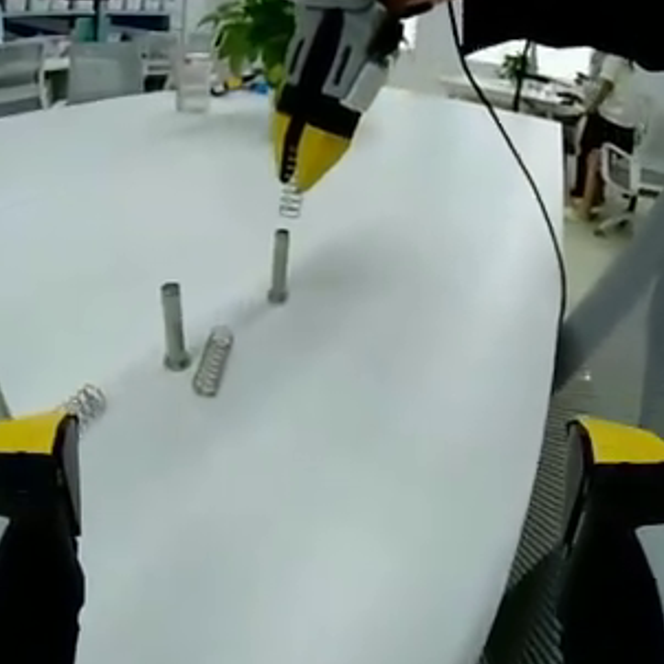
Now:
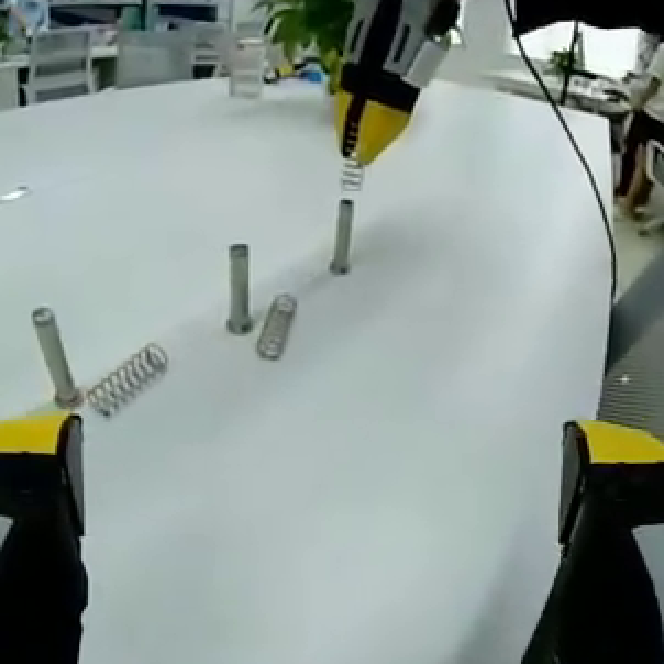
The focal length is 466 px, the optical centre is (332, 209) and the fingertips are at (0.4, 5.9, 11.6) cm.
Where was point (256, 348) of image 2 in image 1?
[192, 384]
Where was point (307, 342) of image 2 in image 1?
[245, 376]
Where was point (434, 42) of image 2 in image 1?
[376, 64]
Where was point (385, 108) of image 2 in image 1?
[324, 134]
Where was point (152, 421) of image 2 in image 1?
[94, 462]
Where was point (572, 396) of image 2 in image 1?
[516, 424]
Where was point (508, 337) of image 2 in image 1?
[452, 365]
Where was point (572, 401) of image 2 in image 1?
[516, 428]
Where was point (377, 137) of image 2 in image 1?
[316, 162]
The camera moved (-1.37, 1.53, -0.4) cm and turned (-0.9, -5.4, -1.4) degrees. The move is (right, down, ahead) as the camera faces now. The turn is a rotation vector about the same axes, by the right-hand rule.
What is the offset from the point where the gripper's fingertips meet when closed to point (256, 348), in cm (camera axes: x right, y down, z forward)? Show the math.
In image 1: (192, 384)
Lens distortion: too large to triangulate
Depth ≈ 27.2 cm
Right of the camera ≈ -4.6 cm
Down from the camera ≈ 8.5 cm
From the fingertips = (right, down, depth) - fingertips = (-4.6, 8.5, 27.2) - (0.4, 5.9, 11.6) = (-5.0, 2.6, 15.6) cm
If I closed now, would that point be between the fingertips? no
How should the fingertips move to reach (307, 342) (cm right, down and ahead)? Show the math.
In image 1: (245, 376)
Lens distortion: too large to triangulate
Depth ≈ 28.4 cm
Right of the camera ≈ -1.6 cm
Down from the camera ≈ 8.3 cm
From the fingertips = (right, down, depth) - fingertips = (-1.6, 8.3, 28.4) - (0.4, 5.9, 11.6) = (-2.0, 2.4, 16.8) cm
If I closed now, would that point be between the fingertips? no
